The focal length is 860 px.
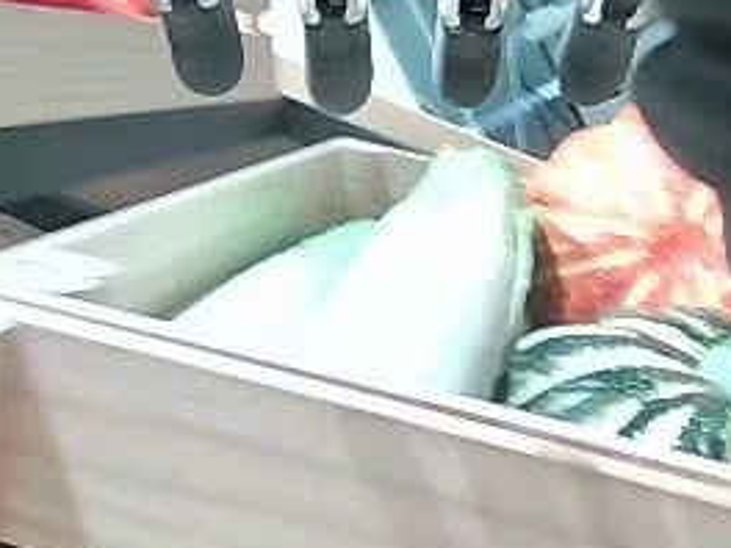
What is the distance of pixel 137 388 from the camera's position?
0.221 m

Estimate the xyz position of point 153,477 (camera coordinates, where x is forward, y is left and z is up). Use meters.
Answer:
(0.228, 0.055, -0.053)

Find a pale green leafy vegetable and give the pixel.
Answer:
(397,267)

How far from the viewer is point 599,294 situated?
0.501m

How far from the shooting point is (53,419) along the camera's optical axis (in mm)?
229

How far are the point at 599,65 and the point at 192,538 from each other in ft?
0.514

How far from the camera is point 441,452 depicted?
204 mm

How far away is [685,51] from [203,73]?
0.117m

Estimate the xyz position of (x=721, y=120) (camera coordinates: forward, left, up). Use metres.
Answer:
(0.061, -0.026, 0.011)

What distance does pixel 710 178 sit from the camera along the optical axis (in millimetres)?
65

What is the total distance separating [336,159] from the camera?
0.635 m

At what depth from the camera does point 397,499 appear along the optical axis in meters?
0.211

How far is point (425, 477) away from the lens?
0.679 feet
